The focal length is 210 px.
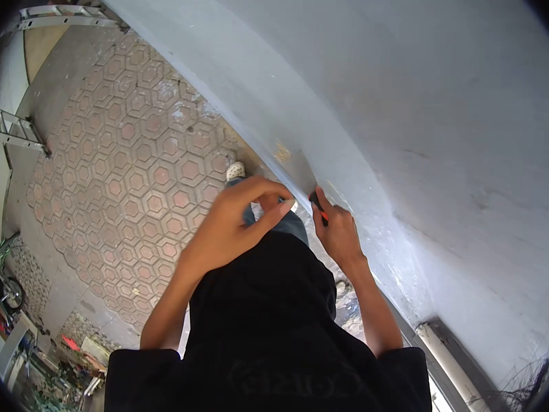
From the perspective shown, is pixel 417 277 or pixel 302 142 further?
pixel 417 277

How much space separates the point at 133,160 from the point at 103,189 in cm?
36.7

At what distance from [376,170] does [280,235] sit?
0.837ft

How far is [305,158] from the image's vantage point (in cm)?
44.6

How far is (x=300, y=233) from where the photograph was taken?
0.775m

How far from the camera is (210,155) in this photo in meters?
1.208

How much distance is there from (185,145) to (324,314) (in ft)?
3.834

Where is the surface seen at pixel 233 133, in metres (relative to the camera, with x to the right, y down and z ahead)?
(-0.245, -0.428, 1.186)

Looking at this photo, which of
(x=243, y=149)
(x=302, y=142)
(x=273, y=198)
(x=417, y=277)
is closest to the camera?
(x=273, y=198)

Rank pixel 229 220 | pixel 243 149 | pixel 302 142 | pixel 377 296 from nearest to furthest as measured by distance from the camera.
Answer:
pixel 229 220
pixel 377 296
pixel 302 142
pixel 243 149

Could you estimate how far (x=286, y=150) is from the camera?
0.451m

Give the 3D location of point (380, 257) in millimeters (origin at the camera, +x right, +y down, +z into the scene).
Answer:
(329, 161, 582)

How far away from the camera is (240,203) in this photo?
0.734 feet

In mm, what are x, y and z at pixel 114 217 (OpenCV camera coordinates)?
(-1161, 83, 1211)

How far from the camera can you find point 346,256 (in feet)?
1.164

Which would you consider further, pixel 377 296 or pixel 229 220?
pixel 377 296

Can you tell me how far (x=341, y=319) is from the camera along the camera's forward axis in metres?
0.668

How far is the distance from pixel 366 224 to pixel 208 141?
1013mm

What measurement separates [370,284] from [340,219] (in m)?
0.137

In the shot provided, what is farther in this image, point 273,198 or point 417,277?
point 417,277

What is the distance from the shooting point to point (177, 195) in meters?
1.251

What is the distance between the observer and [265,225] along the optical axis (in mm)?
240

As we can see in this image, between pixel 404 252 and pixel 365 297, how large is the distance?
34.3 cm
